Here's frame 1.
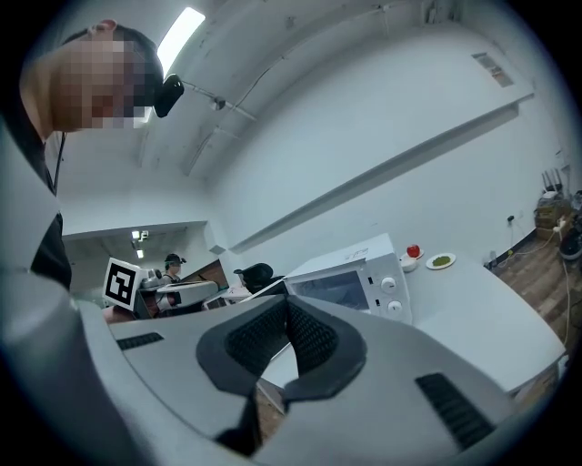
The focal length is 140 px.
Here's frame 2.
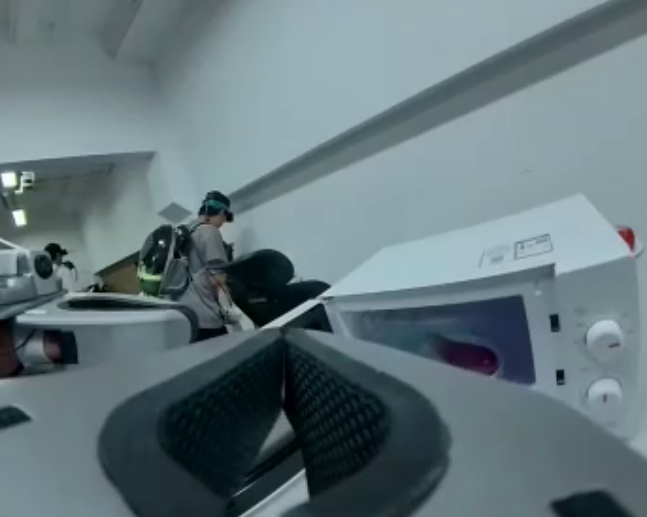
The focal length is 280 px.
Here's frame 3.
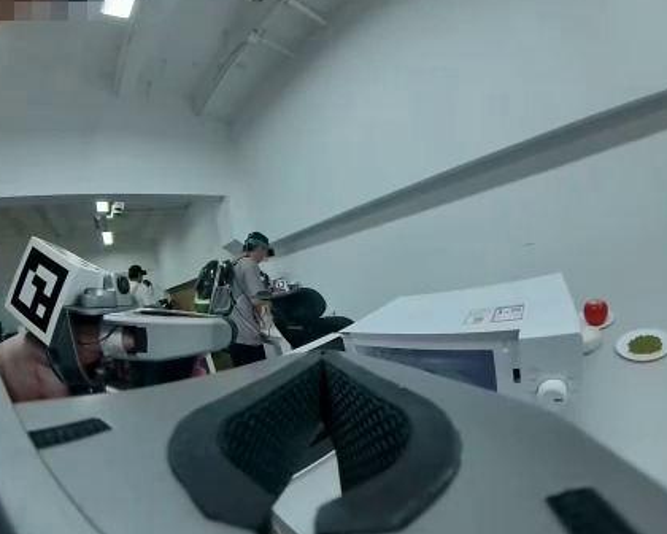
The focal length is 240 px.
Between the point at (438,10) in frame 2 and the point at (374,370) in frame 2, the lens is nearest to the point at (374,370) in frame 2.
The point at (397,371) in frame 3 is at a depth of 0.09 m.
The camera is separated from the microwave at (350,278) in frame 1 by 0.66 m.
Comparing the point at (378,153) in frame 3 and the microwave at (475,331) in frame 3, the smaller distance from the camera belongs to the microwave at (475,331) in frame 3.
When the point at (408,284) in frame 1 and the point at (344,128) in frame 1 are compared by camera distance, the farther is the point at (344,128) in frame 1.
